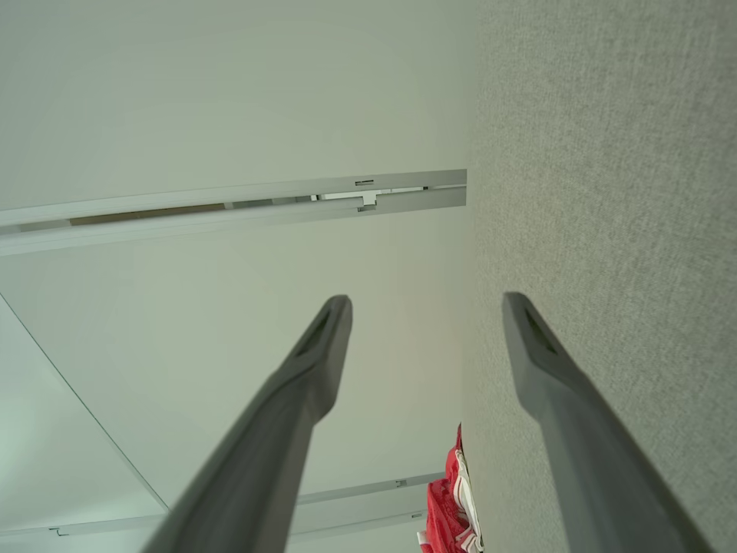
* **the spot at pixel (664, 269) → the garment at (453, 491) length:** 63.5 cm
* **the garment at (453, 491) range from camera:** 64.0 cm
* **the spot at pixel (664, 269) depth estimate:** 12.9 cm
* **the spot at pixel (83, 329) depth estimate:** 87.0 cm
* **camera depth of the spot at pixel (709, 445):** 11.8 cm
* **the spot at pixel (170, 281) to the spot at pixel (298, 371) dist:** 83.0 cm
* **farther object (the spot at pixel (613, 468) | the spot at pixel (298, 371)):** the spot at pixel (298, 371)
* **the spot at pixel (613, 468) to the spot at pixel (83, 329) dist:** 104.2 cm
